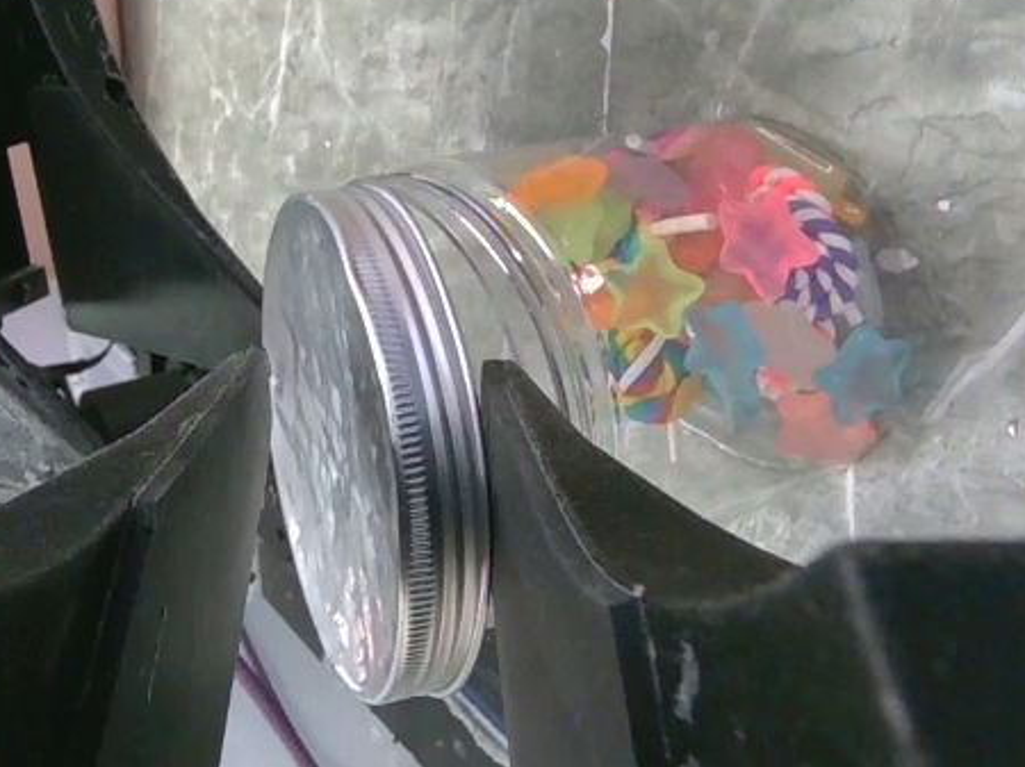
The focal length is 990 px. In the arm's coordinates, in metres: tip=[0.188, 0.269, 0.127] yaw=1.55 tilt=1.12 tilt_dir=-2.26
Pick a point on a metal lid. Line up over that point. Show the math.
Metal lid: pixel (374, 410)
Spot straight below the gripper: (371, 376)
Error right in the image ≈ 0.006 m
Error up in the image ≈ -0.003 m
Image right, in the arm's axes = (cos(yaw), sin(yaw)) = (cos(1.55), sin(1.55)) = (0.021, 1.000)
Image up, in the arm's axes = (-sin(yaw), cos(yaw)) = (-1.000, 0.021)
Move = error right × image right + error up × image up = 0.006 × (0.021, 1.000) + (-0.003) × (-1.000, 0.021) = (0.003, 0.006) m
New position = tip + move = (0.188, 0.269) + (0.003, 0.006) = (0.191, 0.275) m
Length of the move = √(0.003² + 0.006²) = 0.007 m
Lined up before the move (within 0.02 m)? 0.007 < 0.02, so yes
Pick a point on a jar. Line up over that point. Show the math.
Jar: pixel (643, 262)
Spot straight below the gripper: (371, 376)
Error right in the image ≈ -0.020 m, ignoring height (the point only appears right of the landing spot because of the viewpoint)
Error up in the image ≈ 0.001 m
Image right, in the arm's axes = (cos(yaw), sin(yaw)) = (cos(1.55), sin(1.55)) = (0.021, 1.000)
Image up, in the arm's axes = (-sin(yaw), cos(yaw)) = (-1.000, 0.021)
Move = error right × image right + error up × image up = -0.020 × (0.021, 1.000) + 0.001 × (-1.000, 0.021) = (-0.001, -0.020) m
New position = tip + move = (0.188, 0.269) + (-0.001, -0.020) = (0.187, 0.249) m
Length of the move = √((-0.001)² + (-0.020)²) = 0.02002 m
Lined up before the move (within 0.02 m)? 0.02002 ≥ 0.02, so no
